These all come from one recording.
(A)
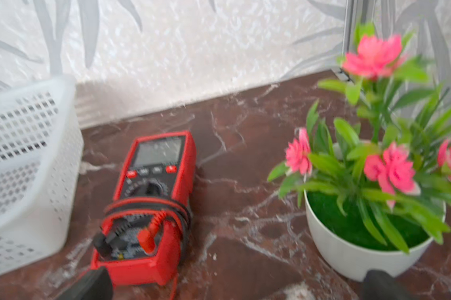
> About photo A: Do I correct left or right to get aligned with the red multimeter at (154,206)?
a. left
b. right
a.
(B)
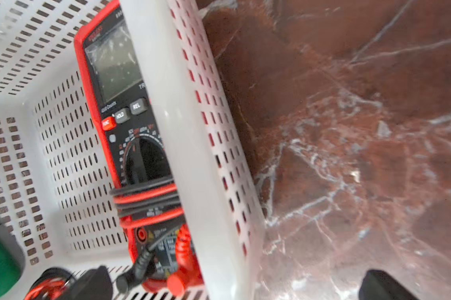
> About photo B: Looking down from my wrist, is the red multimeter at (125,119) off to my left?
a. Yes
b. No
a.
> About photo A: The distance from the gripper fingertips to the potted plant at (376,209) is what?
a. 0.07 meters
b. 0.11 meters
b.
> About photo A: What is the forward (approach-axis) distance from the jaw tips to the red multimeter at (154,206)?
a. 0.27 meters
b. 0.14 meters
b.
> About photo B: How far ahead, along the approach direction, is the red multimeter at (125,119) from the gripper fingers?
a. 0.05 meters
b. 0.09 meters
b.
